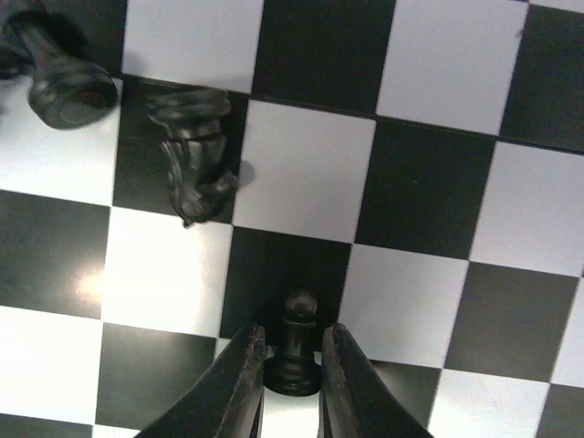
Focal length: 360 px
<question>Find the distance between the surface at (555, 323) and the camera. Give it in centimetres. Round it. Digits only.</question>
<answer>10</answer>
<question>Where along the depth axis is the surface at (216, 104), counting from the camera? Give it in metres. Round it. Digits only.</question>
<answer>0.08</answer>
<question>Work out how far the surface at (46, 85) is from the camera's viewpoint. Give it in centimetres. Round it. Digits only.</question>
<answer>7</answer>
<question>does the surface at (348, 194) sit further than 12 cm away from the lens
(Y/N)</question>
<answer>N.</answer>
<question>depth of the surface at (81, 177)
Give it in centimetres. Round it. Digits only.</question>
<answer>9</answer>
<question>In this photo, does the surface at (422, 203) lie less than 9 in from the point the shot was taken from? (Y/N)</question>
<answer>Y.</answer>
